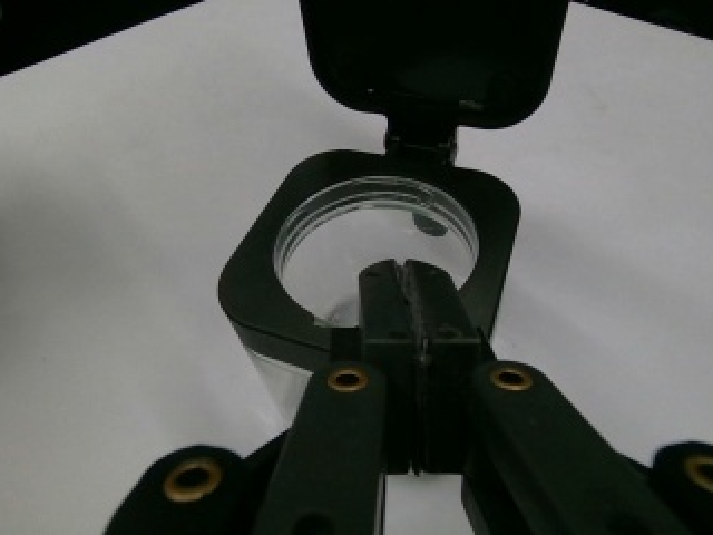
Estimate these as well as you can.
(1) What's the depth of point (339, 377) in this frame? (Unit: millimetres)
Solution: 73
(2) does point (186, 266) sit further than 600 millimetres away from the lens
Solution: no
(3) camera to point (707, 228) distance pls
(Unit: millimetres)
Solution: 229
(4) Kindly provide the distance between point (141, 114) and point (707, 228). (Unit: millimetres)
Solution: 345
